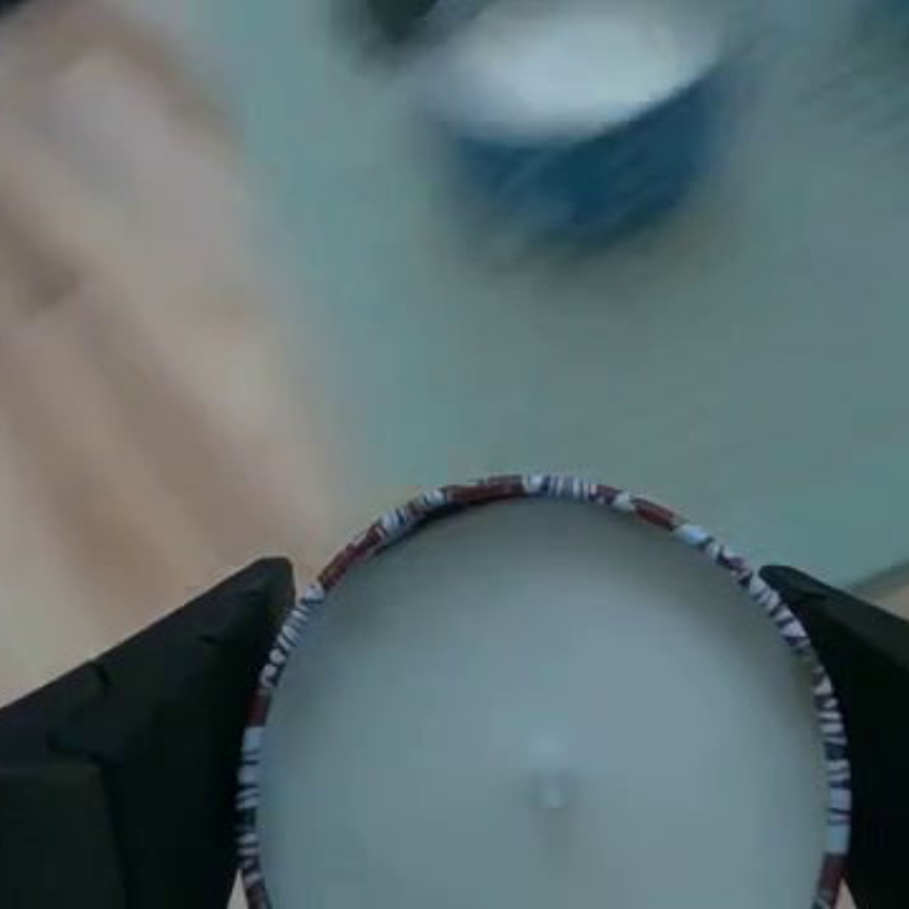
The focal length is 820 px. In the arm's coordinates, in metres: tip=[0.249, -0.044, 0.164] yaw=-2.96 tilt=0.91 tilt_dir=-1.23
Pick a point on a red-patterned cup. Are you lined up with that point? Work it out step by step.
Red-patterned cup: pixel (541, 708)
Where the gripper would land if lowered vertically: (525, 596)
Gap right in the picture ≈ 0.003 m
Gap up in the picture ≈ -0.021 m
Picture right, in the arm's axes = (cos(yaw), sin(yaw)) = (cos(-2.96), sin(-2.96)) = (-0.984, -0.181)
Picture up, in the arm's axes = (-sin(yaw), cos(yaw)) = (0.181, -0.984)
Move = gap right · picture right + gap up · picture up = 0.003 · (-0.984, -0.181) + (-0.021) · (0.181, -0.984) = (-0.007, 0.020) m
Target = tip + move = (0.249, -0.044) + (-0.007, 0.020) = (0.242, -0.024) m
Length of the move = √((-0.007)² + 0.020²) = 0.021 m
Lined up (within 0.02 m)? 0.021 ≥ 0.02, so no
